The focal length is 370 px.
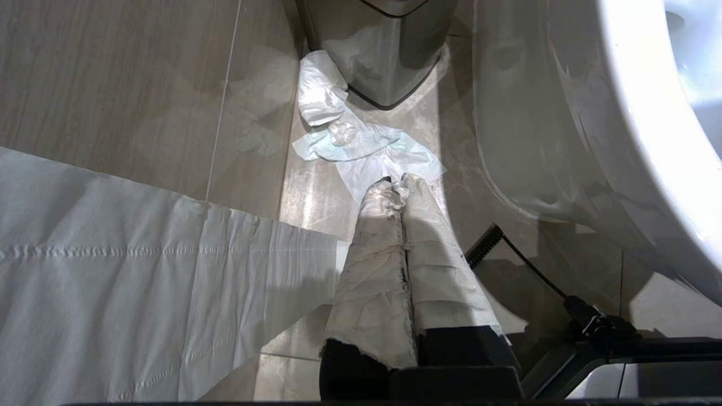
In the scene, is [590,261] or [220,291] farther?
[590,261]

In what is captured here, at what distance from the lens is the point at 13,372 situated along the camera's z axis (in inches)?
3.72

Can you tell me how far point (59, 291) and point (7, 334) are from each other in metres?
0.02

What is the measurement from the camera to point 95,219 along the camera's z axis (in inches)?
4.54

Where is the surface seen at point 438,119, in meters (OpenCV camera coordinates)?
(0.138, -0.163, 0.723)

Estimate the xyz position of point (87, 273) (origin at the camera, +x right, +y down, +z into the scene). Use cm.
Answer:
(-8.9, 2.2, 11.5)

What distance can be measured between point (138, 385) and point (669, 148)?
321 mm

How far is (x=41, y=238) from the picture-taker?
98mm

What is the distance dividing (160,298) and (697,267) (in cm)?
33.1

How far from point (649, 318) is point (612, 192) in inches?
22.05

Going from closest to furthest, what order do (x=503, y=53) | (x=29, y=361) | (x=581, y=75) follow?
(x=29, y=361), (x=581, y=75), (x=503, y=53)

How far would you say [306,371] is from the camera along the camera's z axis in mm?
696

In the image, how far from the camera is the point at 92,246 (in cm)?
11.6

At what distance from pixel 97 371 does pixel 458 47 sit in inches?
30.46

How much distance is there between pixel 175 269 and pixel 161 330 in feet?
0.09

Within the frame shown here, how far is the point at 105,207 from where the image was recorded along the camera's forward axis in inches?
4.68

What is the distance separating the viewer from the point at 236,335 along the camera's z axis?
0.25 meters

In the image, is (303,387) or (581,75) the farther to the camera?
(303,387)

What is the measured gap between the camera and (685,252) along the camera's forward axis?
0.824 feet

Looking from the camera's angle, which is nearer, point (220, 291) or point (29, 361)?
point (29, 361)

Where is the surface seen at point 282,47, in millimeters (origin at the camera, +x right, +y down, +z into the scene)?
(-137, -251, 596)

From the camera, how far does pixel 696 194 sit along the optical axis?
23.5 cm

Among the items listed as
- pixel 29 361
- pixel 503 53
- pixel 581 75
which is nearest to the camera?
pixel 29 361
